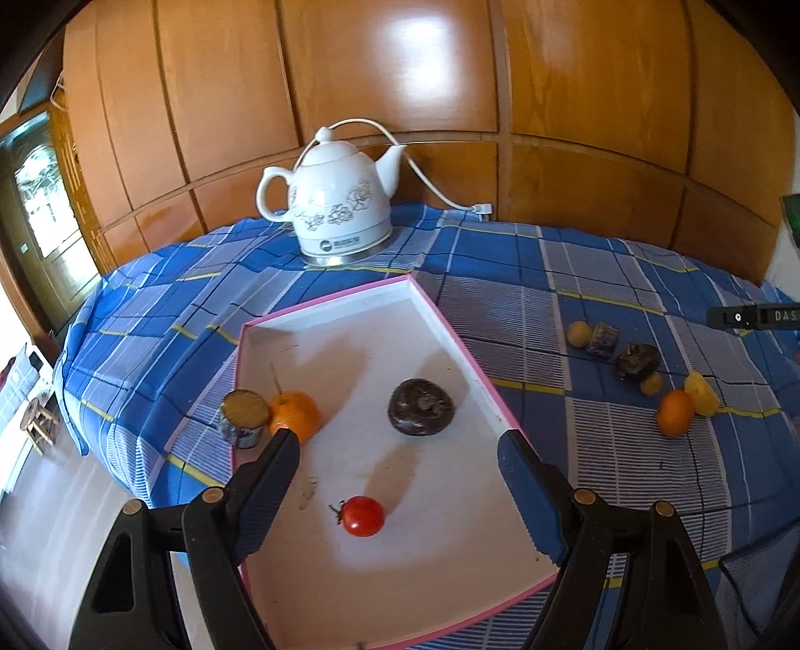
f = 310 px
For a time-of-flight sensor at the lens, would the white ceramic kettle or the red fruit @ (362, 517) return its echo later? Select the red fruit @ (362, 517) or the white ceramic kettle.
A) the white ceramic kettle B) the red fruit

A)

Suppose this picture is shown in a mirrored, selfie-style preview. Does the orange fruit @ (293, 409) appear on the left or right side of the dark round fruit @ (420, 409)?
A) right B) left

A)

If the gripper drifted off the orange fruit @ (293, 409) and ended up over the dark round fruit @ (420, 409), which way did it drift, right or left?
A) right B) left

A)

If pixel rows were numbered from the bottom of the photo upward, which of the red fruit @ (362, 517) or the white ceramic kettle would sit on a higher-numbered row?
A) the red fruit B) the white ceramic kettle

B)

